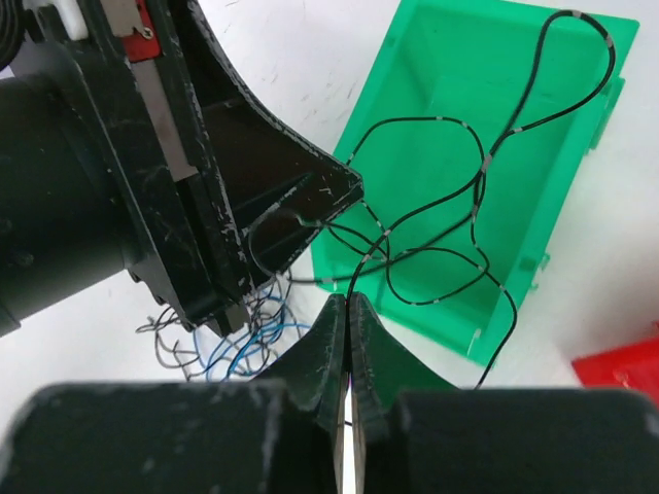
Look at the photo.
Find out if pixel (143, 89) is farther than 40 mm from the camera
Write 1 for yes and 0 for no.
1
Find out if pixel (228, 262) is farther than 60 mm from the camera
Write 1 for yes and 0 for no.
1
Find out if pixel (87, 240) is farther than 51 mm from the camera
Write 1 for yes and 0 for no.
1
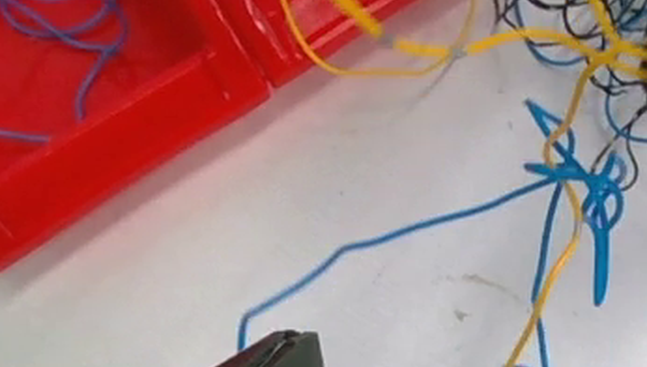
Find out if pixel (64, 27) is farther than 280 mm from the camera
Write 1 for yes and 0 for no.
1
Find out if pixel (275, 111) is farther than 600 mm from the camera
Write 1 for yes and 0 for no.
0
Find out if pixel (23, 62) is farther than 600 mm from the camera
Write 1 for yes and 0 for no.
0
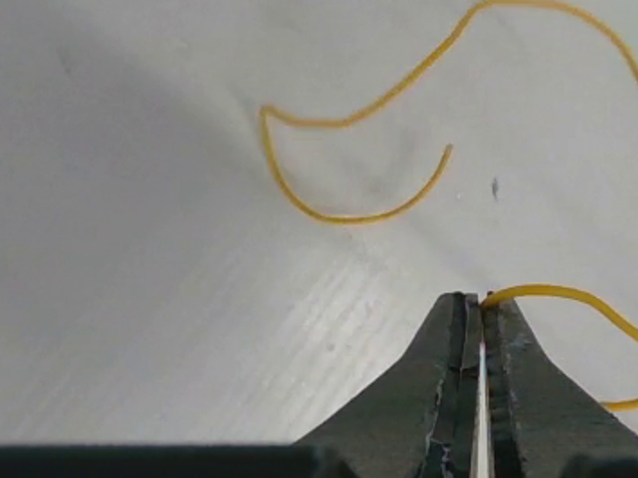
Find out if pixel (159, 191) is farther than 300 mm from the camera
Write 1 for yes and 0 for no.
0
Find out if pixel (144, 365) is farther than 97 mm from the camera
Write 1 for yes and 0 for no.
1
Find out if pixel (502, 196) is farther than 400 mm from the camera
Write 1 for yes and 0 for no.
0
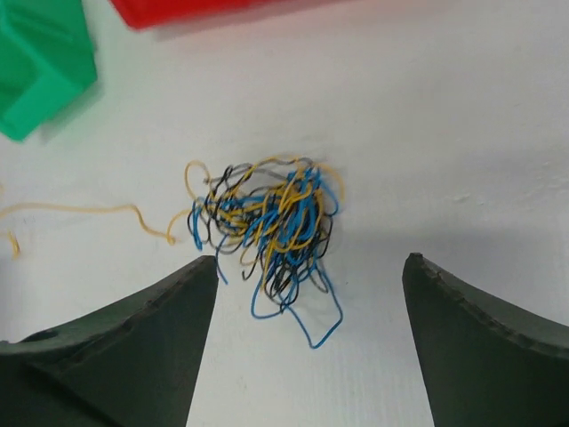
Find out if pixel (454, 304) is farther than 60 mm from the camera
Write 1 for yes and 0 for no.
1
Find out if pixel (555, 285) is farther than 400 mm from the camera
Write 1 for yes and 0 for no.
0
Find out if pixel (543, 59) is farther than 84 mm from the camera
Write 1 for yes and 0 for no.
1
